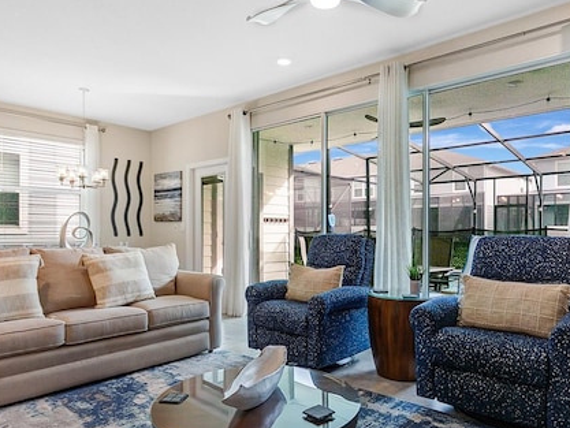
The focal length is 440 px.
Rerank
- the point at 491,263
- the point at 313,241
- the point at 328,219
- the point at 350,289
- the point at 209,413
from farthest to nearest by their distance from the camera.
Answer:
1. the point at 328,219
2. the point at 313,241
3. the point at 350,289
4. the point at 491,263
5. the point at 209,413

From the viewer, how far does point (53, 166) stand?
6049 mm

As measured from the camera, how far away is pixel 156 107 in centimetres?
579

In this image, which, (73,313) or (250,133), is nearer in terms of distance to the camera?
(73,313)

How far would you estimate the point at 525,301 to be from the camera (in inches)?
92.4

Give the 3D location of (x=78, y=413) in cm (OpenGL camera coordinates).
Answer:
(-117, -114, -255)

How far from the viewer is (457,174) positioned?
12.9 ft

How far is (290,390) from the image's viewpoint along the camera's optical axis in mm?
2006

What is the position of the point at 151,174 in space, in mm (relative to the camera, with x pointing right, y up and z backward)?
(-2049, 600, -6977)

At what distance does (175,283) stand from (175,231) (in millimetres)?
2473

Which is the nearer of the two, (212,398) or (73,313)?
(212,398)

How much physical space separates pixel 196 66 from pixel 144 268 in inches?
79.3

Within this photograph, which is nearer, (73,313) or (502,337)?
(502,337)

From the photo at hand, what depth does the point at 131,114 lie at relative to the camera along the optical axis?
240 inches

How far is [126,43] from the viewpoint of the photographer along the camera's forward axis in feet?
12.8

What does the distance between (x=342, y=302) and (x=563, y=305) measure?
142cm

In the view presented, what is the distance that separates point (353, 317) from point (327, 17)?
228cm

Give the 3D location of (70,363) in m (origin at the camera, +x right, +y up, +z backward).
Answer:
(-1.40, -0.98, -2.94)

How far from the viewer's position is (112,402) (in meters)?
2.69

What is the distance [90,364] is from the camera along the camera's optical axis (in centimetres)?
302

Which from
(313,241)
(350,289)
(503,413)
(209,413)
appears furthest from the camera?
(313,241)

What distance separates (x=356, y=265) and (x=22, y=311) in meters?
2.40

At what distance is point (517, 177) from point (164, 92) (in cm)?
383
